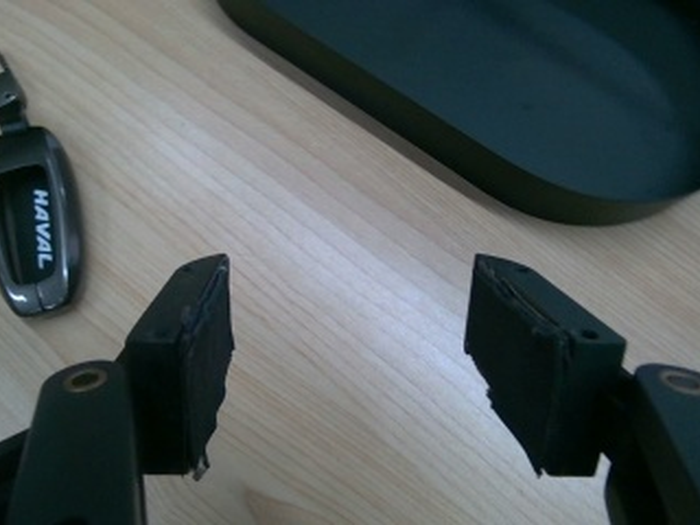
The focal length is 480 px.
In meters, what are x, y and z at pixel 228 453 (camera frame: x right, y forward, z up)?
(-0.049, 0.186, -0.077)

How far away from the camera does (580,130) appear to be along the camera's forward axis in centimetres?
23.8

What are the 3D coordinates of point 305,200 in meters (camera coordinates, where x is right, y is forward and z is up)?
(-0.021, 0.220, 0.029)

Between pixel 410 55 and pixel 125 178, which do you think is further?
pixel 410 55

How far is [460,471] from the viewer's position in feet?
0.625

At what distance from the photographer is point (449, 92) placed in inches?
9.47

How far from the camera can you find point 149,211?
0.703ft

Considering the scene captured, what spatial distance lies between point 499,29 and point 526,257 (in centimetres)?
12.4

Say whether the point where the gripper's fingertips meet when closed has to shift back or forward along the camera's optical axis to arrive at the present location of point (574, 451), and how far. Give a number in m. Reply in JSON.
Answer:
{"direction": "back", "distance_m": 0.039}

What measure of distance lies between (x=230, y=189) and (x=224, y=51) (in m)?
0.080

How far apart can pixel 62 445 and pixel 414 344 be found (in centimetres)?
16.4

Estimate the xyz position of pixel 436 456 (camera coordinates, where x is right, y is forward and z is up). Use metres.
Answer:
(0.034, 0.191, -0.077)

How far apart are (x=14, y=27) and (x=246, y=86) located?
0.440 ft

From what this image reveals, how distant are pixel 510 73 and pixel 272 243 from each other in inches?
5.83

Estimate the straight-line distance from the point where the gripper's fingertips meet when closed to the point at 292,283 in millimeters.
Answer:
99

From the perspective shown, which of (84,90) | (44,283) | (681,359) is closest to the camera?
(44,283)

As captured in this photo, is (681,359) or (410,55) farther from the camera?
(410,55)

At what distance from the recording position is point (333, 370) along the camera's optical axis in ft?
0.651

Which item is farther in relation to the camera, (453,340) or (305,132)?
(305,132)

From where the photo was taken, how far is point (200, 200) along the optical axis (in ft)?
0.713

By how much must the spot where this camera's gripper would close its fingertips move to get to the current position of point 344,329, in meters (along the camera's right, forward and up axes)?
(-0.002, 0.091, -0.022)

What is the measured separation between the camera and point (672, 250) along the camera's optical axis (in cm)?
22.3

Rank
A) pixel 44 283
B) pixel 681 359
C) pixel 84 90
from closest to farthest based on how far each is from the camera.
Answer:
pixel 44 283
pixel 681 359
pixel 84 90

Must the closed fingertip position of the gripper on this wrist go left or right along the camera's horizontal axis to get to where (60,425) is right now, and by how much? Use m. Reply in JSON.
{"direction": "left", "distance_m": 0.034}

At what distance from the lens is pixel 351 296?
8.20 inches

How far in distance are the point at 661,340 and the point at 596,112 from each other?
0.111 meters

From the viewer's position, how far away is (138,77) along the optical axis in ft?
0.772
